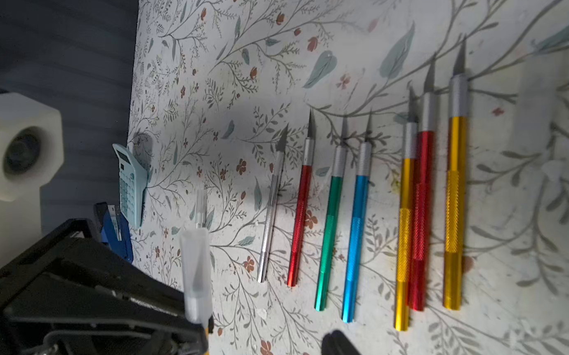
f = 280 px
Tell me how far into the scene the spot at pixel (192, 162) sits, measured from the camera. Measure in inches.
14.8 in

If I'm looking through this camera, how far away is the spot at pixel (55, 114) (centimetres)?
10.1 cm

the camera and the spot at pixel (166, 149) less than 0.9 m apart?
yes

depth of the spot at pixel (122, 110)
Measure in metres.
0.642 m

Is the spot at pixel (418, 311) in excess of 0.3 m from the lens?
no

